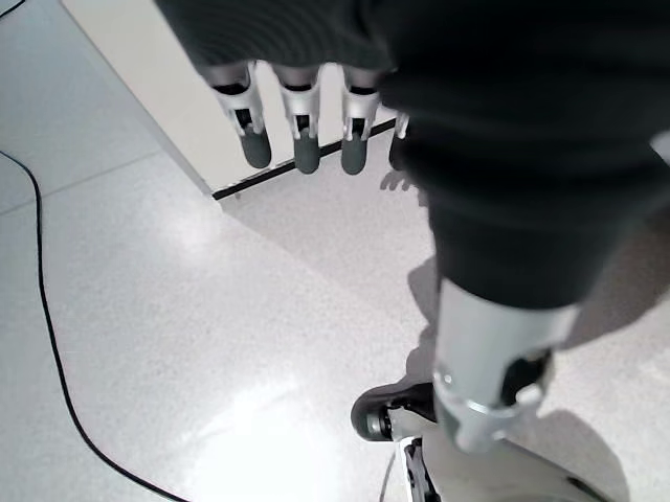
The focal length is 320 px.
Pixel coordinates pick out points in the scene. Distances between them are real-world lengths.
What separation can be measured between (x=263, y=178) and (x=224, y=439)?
17.44 inches

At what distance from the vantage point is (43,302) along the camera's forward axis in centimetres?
56.6

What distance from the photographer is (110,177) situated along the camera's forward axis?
630mm

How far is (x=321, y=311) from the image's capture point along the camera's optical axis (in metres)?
0.525

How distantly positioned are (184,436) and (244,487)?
0.116 meters

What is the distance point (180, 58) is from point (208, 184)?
0.219 m

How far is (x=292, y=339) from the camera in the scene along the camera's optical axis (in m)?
0.514

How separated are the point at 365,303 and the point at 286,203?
9.24 inches

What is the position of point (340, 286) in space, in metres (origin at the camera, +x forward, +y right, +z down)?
(0.536, 0.018, 0.016)

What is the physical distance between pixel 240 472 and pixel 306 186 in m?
0.473

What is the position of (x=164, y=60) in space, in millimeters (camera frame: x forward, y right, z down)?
(361, -183, -239)

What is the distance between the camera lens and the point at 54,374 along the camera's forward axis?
0.527m

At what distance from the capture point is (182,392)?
0.503m

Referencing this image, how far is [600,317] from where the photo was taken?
49.7cm

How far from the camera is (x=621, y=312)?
496mm

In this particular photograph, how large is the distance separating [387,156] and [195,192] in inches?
14.42

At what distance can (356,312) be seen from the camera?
52.1cm

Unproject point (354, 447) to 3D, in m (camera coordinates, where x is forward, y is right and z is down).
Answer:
(0.463, 0.035, 0.245)
